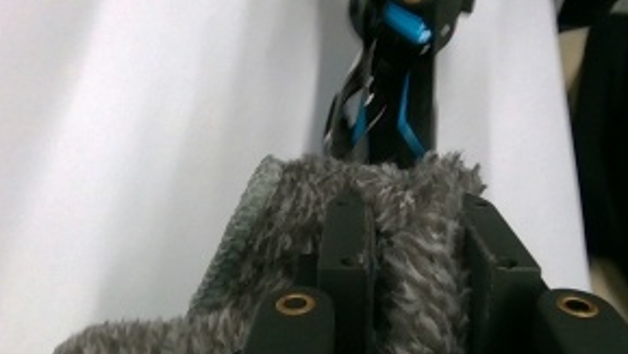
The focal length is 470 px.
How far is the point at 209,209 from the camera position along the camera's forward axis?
0.645ft

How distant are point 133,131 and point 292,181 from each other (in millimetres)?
132

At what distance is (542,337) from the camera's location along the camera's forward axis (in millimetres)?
63

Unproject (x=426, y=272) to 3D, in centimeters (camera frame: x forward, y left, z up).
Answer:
(8.1, -2.0, -1.7)

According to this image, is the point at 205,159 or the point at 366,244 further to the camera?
the point at 205,159

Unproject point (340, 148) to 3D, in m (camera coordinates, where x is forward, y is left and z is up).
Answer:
(0.148, -0.009, 0.009)

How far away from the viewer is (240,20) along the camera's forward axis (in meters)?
0.230

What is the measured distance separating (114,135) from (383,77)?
0.123 m

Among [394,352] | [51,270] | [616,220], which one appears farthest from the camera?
[616,220]

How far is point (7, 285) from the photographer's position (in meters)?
0.188

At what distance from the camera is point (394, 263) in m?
0.084

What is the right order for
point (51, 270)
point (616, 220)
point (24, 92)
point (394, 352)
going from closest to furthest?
point (394, 352)
point (51, 270)
point (24, 92)
point (616, 220)

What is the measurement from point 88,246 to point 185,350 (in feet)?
0.388

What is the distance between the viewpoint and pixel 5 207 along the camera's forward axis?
7.84 inches

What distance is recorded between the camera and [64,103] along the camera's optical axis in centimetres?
21.6

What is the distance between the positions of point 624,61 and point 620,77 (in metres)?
0.016

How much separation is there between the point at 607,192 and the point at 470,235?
0.242 m

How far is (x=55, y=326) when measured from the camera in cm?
18.2

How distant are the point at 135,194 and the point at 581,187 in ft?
0.840

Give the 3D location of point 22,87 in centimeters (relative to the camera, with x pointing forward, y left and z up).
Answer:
(21.9, 12.4, 3.8)

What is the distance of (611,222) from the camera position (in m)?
0.265

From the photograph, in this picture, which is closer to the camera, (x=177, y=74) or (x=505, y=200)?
(x=505, y=200)
